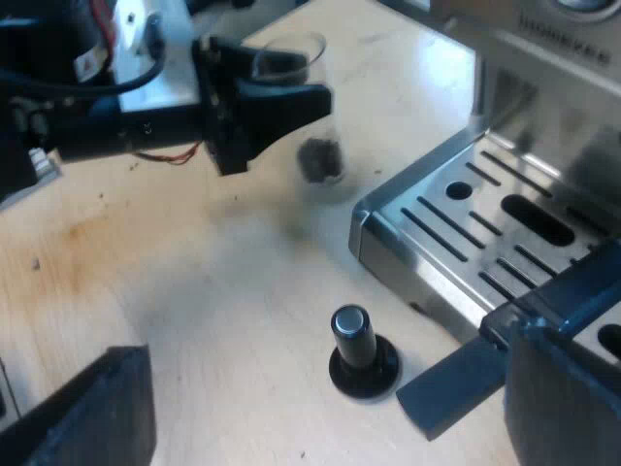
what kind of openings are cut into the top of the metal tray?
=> it has rows of narrow slots along with a few bigger rounded holes.
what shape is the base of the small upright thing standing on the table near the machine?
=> its base is a flat, round disc.
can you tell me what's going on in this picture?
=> a black robot arm's gripper is holding a clear cup with something dark in the bottom, over a pale wooden table next to a silver coffee machine.
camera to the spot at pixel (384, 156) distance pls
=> Roughly 549 mm
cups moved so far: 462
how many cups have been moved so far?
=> 462 cups have been moved so far.
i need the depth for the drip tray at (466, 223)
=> Roughly 411 mm
